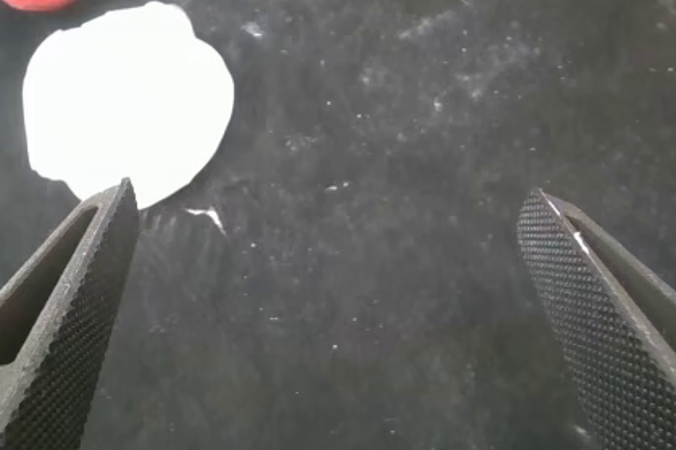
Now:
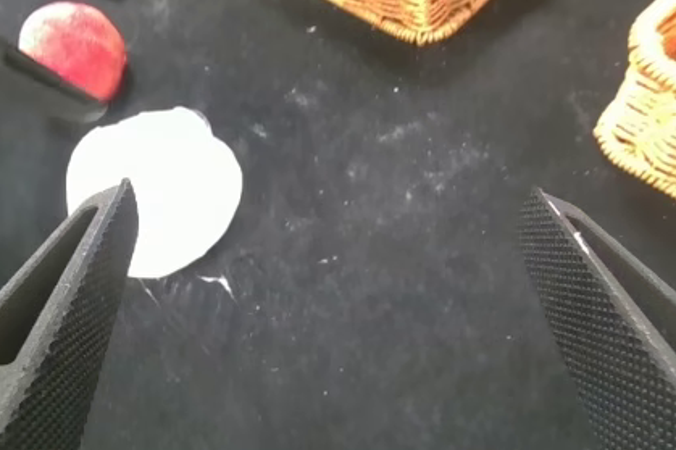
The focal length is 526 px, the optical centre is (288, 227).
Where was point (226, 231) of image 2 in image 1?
[215, 154]
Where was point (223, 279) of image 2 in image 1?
[212, 212]
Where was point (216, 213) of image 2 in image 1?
[204, 134]
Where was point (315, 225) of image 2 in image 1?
[322, 143]
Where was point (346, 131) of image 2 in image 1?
[359, 26]
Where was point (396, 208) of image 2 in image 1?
[421, 121]
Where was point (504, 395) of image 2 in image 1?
[555, 351]
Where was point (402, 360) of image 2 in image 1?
[428, 307]
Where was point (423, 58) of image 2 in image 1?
out of view
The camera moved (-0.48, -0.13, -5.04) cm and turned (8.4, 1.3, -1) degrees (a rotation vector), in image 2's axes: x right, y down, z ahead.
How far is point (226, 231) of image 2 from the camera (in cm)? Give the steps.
Match in image 1: (215, 154)
Lens distortion: small
Corrected for the turn = (215, 154) rotated by (-8.4, -1.3, 1) degrees = (204, 230)
Shift in x = 204 - 226 = -22 px
Pixels from centre = 204 - 288 = -84 px
Depth = (focal length · move right - pixels from centre · move ahead) / shift = (526 · (-0.48) - (-84) · (-5.04)) / (-22) = (-252.48 - 423.36) / (-22) = -675.84 / (-22) = 30.7 cm
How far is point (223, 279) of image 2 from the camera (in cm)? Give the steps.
Match in image 1: (212, 212)
Lens distortion: small
Corrected for the turn = (212, 212) rotated by (-8.4, -1.3, 1) degrees = (199, 288)
Shift in x = 199 - 223 = -24 px
Pixels from centre = 199 - 288 = -89 px
Depth = (focal length · move right - pixels from centre · move ahead) / shift = (526 · (-0.48) - (-89) · (-5.04)) / (-24) = (-252.48 - 448.56) / (-24) = -701.04 / (-24) = 29.2 cm
